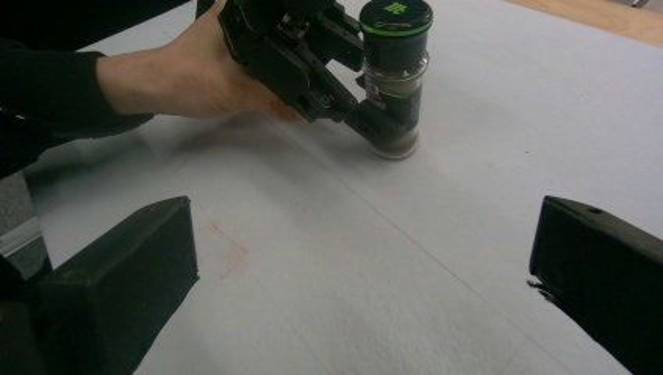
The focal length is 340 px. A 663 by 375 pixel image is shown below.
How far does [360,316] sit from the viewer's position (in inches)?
7.79

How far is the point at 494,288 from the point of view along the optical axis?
0.650 feet

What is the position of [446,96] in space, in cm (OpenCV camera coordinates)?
(10.2, -8.0, 29.9)

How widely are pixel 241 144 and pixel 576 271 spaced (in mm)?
260

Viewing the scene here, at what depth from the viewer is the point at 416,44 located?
18.7cm

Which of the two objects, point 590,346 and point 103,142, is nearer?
point 590,346

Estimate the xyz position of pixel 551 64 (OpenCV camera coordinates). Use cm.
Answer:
(20.0, -11.1, 30.6)

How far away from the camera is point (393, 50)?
0.189m

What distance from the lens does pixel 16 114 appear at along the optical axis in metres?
0.223

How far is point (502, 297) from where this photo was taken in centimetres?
19.5

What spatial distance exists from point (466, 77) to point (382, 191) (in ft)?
0.488

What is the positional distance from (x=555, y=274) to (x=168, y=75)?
9.29 inches

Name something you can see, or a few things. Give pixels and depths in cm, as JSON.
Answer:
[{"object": "jar", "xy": [396, 77], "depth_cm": 20.1}]

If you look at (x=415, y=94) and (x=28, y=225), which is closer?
(x=415, y=94)

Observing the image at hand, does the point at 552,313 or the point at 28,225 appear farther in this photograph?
the point at 28,225

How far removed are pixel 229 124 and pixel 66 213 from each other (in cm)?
14.9

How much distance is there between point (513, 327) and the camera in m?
0.185

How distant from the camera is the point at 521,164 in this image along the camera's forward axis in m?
0.247
